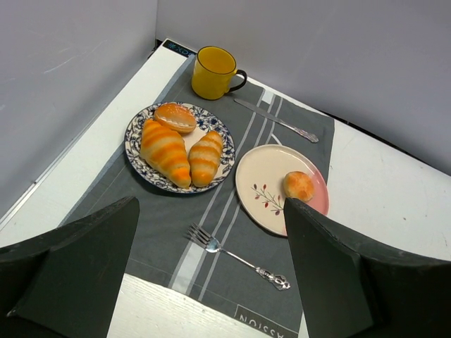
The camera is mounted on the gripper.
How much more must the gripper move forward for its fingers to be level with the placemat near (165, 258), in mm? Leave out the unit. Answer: 90
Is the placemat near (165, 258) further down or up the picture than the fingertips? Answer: Down.
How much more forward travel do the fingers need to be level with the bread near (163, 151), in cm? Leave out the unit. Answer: 25.3
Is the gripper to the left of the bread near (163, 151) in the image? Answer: No.
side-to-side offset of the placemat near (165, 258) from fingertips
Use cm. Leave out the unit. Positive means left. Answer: 8.3
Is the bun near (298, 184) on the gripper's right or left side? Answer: right
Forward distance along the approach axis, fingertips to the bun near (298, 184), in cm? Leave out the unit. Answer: 24.2
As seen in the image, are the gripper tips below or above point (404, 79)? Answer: Below.
